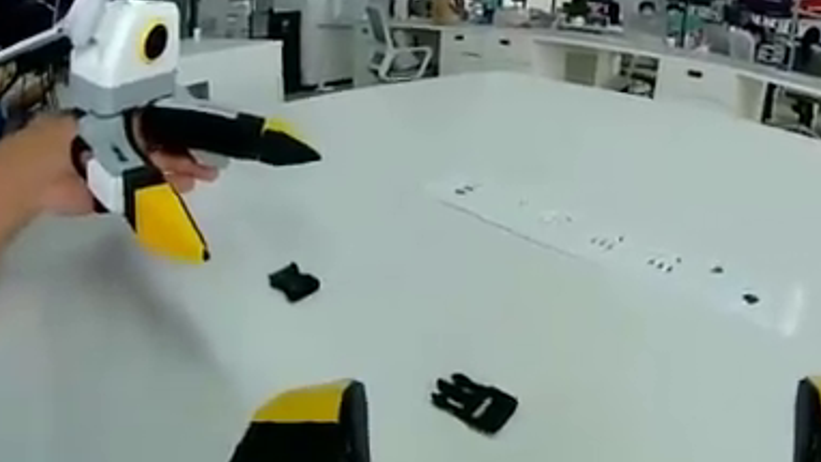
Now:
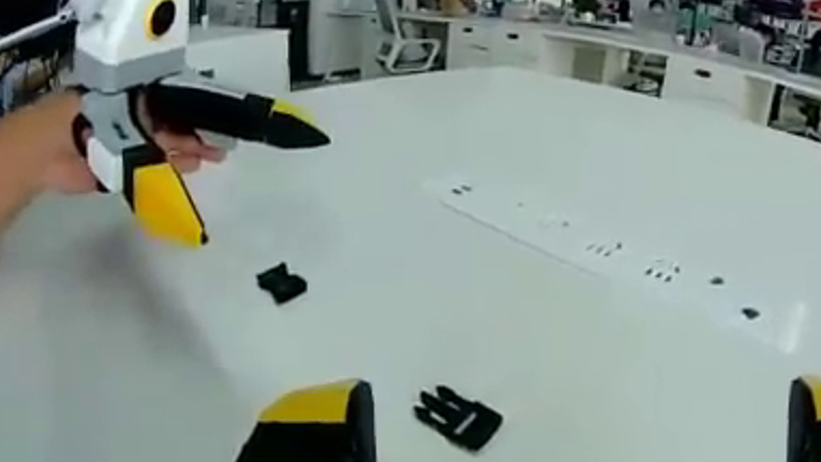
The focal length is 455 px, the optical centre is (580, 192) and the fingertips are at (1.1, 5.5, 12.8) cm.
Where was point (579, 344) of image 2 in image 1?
[585, 332]
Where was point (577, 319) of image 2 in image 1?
[582, 308]
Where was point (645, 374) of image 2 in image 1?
[651, 359]
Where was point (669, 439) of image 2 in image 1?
[676, 420]
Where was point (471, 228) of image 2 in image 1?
[475, 226]
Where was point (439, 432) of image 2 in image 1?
[456, 417]
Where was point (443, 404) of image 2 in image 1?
[458, 390]
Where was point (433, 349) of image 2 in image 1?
[443, 340]
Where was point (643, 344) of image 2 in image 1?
[648, 331]
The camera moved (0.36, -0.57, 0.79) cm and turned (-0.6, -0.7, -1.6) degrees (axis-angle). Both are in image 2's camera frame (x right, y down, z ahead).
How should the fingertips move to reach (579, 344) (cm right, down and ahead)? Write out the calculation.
Same point in image 1: (585, 332)
Lens distortion: too large to triangulate
Estimated depth ≈ 20.4 cm
Right of the camera ≈ -0.1 cm
Down from the camera ≈ 7.1 cm
Offset = (right, down, depth) − fingertips = (-0.1, 7.1, 20.4) − (1.1, 5.5, 12.8) = (-1.2, 1.6, 7.6) cm
Would closing now pinch that exact spot? no
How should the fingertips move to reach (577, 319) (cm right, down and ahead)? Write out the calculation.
Same point in image 1: (582, 308)
Lens distortion: small
Without the rotation = (582, 308) rotated by (0.6, 0.7, 1.6) degrees = (584, 303)
Disparity in y = 303 − 319 = -16 px
Pixels from centre = 303 − 192 = 111 px
Depth = (focal length × move down − pixels from centre × move ahead) ÷ disparity = (455 × (-0.57) − 111 × 0.79) ÷ (-16) = (-259.35 − 87.69) ÷ (-16) = -347.04 ÷ (-16) = 21.7 cm
Right of the camera ≈ -0.2 cm
Down from the camera ≈ 6.2 cm
Offset = (right, down, depth) − fingertips = (-0.2, 6.2, 21.7) − (1.1, 5.5, 12.8) = (-1.3, 0.7, 8.9) cm
Would closing now pinch that exact spot? no
